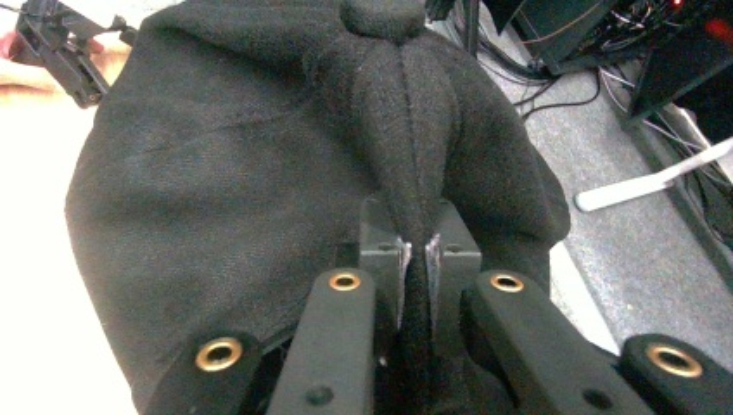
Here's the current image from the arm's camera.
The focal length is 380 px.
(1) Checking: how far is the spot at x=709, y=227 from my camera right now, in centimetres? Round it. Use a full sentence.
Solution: The spot at x=709, y=227 lies at roughly 152cm from the camera.
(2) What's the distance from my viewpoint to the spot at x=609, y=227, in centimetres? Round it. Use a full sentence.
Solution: The camera is separated from the spot at x=609, y=227 by 139cm.
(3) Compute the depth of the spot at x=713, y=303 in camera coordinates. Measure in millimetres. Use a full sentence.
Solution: From the lens, the spot at x=713, y=303 is about 1370mm away.
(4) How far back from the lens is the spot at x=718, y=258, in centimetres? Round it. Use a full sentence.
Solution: In this image, the depth of the spot at x=718, y=258 is roughly 146cm.
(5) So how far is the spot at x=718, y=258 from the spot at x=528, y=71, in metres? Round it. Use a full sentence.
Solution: The direct distance between the spot at x=718, y=258 and the spot at x=528, y=71 works out to 1.05m.
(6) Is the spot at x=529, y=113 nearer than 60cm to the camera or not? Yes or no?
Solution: no
